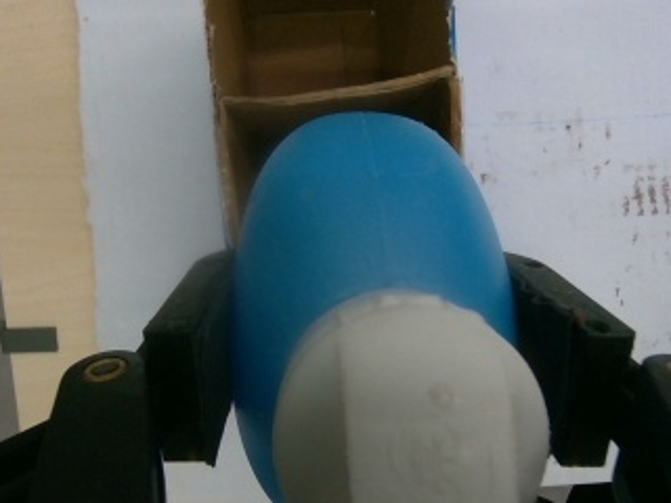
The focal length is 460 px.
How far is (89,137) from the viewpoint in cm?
34.4

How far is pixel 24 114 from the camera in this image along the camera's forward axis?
1.147ft

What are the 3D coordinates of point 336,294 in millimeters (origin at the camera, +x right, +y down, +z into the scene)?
(0, 7, 71)

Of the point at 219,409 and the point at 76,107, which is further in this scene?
the point at 76,107

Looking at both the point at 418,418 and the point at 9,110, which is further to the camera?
the point at 9,110

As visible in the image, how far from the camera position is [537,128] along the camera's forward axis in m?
0.354

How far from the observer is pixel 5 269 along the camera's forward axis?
0.363 meters

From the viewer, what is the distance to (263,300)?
0.078 m

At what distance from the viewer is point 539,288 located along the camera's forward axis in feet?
0.282

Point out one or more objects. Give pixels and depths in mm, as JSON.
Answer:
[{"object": "blue bottle", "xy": [370, 229], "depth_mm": 77}, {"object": "open box", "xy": [242, 116], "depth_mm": 198}, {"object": "white cap", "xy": [412, 407], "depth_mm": 53}]

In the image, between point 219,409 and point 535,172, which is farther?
point 535,172

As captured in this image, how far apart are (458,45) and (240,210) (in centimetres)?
24.3

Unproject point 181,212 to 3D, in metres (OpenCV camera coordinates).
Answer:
(-0.120, -0.030, 0.352)

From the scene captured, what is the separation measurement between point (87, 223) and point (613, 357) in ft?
1.240

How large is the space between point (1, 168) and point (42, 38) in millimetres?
108

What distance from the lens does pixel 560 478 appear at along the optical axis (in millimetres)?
382

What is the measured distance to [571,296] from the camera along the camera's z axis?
0.083 meters

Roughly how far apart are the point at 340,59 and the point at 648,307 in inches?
12.38
